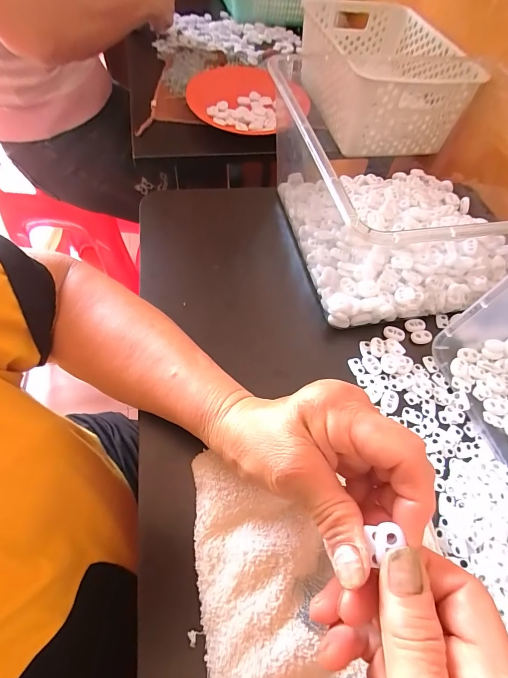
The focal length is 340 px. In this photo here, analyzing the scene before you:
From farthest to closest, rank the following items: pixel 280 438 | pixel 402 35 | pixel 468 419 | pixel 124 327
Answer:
pixel 402 35
pixel 468 419
pixel 124 327
pixel 280 438

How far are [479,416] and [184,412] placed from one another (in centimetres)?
26.4

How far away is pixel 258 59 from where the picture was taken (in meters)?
0.651

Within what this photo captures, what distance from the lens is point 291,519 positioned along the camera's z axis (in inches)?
9.43

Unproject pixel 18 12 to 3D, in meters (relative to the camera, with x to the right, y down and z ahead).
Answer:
(-0.295, -0.411, 0.456)

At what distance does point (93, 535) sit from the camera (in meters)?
0.255

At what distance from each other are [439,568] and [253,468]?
3.91 inches

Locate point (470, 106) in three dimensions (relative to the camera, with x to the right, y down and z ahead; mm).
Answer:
(316, -338, 490)

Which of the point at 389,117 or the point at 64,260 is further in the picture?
the point at 389,117

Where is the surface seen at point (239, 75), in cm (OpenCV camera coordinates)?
(-2.3, -44.8, 59.5)

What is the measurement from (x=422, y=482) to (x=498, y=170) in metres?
0.606

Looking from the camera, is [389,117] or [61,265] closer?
[61,265]

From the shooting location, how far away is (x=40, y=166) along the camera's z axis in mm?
758

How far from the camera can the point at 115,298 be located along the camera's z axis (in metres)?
0.292

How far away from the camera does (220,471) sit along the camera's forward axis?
0.823ft

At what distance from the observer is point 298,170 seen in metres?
0.460

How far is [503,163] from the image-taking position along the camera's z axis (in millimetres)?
527

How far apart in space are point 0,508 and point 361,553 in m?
0.194

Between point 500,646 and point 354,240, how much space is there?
0.341 metres

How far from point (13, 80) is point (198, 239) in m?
0.504

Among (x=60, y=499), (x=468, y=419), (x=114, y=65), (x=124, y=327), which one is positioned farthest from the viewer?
(x=114, y=65)

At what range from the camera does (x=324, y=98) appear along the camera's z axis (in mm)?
582
